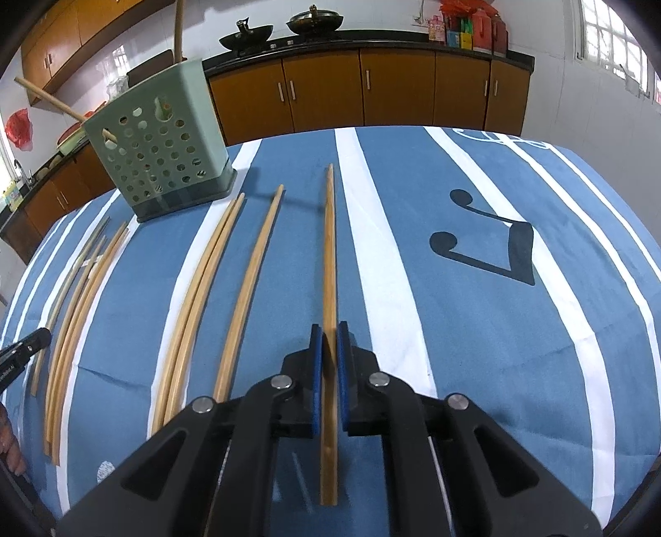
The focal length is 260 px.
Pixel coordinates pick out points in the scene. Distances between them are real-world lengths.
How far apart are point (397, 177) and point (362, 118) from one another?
122.0cm

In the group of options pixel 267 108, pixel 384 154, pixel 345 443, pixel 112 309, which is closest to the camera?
pixel 345 443

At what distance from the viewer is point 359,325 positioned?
0.134 m

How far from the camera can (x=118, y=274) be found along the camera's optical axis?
0.183m

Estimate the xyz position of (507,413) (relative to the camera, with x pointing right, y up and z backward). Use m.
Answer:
(0.089, -0.073, -0.090)

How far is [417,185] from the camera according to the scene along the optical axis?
215 millimetres

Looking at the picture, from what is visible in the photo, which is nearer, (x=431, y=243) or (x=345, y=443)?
(x=345, y=443)

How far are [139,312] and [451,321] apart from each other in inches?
8.44

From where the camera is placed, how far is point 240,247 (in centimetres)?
18.3

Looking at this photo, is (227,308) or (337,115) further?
(337,115)

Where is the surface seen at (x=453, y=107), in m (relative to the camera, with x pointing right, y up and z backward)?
(0.720, 0.939, -1.144)

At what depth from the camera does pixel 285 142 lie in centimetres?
30.5

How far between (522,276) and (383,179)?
0.490 ft

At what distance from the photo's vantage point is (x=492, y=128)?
1.231 meters

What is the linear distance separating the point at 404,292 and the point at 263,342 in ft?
0.279

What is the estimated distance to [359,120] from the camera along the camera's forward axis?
1208mm

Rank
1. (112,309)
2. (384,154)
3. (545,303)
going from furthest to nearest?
(384,154) > (112,309) > (545,303)

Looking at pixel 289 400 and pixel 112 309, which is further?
pixel 112 309

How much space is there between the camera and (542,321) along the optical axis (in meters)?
0.117

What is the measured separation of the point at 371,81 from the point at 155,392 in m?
1.419

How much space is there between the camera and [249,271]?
16.1cm

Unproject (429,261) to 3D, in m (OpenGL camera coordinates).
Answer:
(0.064, 0.004, -0.157)

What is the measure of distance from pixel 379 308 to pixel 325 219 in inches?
3.25
